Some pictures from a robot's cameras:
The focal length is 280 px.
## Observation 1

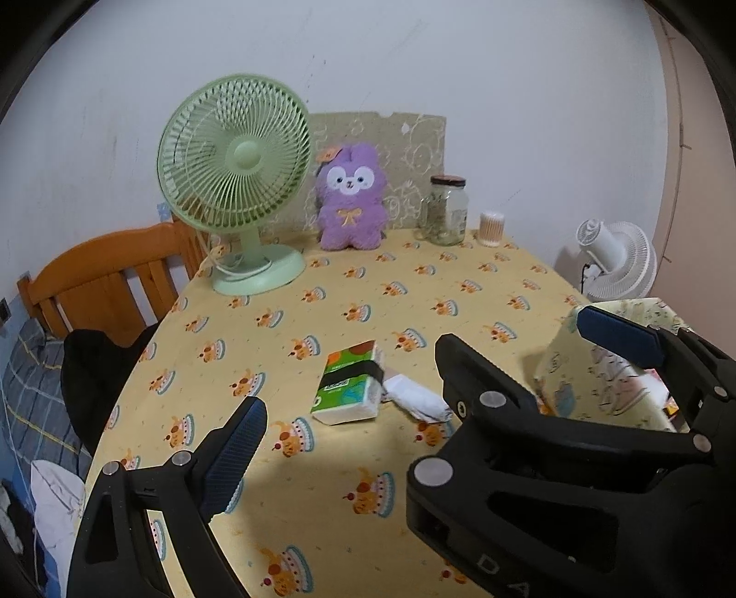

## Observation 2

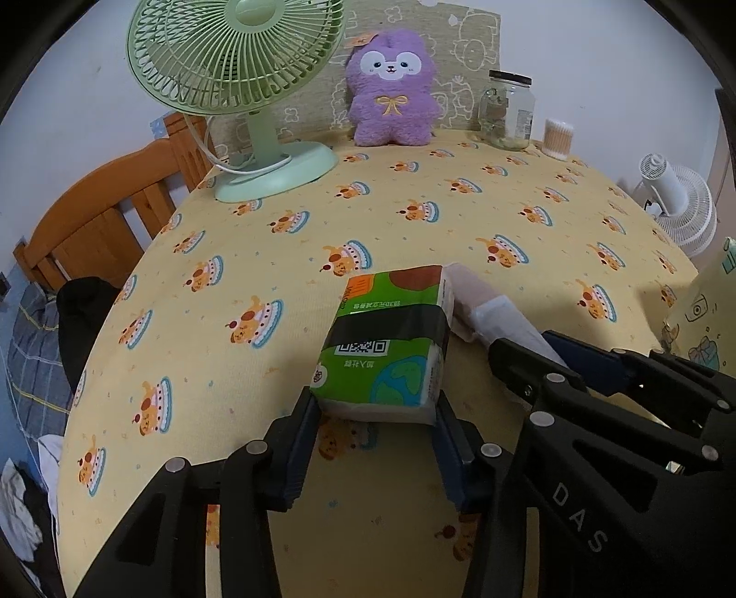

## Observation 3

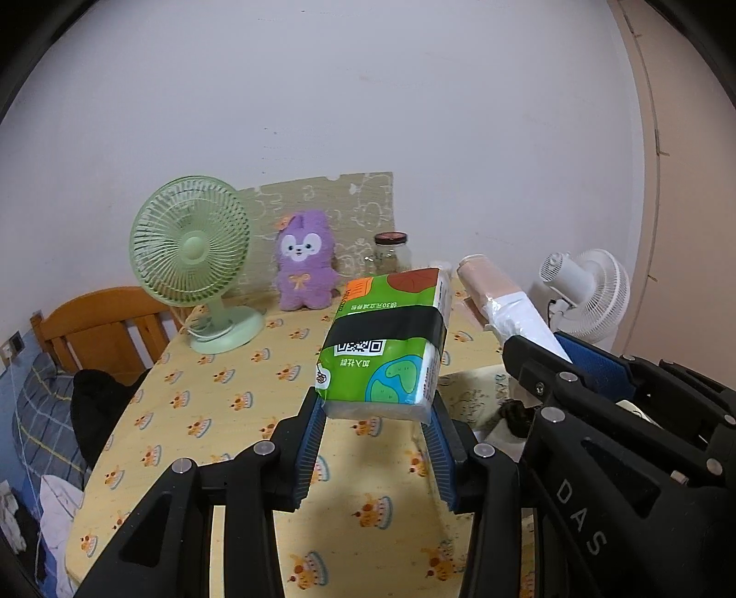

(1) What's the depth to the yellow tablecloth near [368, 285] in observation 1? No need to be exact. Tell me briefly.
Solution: Maybe 43 cm.
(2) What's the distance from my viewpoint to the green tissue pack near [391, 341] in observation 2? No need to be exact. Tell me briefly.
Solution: Around 11 cm.
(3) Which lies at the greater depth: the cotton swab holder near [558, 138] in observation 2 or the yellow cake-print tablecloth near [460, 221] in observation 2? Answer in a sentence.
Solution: It's the cotton swab holder.
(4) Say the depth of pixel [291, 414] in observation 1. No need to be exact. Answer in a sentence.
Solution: That's 24 cm.
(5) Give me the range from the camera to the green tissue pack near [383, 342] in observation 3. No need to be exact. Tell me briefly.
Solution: Roughly 11 cm from the viewpoint.
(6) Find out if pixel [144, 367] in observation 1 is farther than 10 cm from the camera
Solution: Yep.
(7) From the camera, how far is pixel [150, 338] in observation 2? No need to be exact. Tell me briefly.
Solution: Estimated at 17 cm.
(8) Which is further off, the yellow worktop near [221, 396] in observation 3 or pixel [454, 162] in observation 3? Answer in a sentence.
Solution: Pixel [454, 162] in observation 3 is the more distant one.
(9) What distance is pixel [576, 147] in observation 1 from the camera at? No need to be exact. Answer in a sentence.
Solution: The depth is 56 cm.
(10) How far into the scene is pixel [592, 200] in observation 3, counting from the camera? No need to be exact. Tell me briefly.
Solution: Estimated at 69 cm.
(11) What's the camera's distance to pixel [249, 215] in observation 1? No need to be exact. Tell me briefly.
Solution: 34 cm or so.
